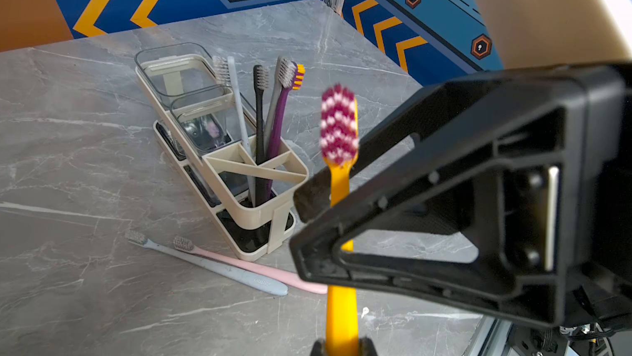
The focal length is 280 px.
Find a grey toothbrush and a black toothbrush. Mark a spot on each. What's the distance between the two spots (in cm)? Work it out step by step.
Grey toothbrush: at (243, 277), depth ~ 31.9 cm
Black toothbrush: at (260, 74), depth ~ 26.3 cm
Gap in the image plane ~ 19.7 cm
Depth gap = 31.9 - 26.3 = 5.6 cm
Straight-line distance = sqrt(gap in the image plane**2 + depth gap**2) = sqrt(19.7**2 + 5.6**2) = 20.5 cm
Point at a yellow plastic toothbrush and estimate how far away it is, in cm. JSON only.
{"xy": [338, 110], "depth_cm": 8.7}
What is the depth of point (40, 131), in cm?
34.5
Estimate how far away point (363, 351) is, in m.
0.085
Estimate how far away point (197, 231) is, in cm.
33.7
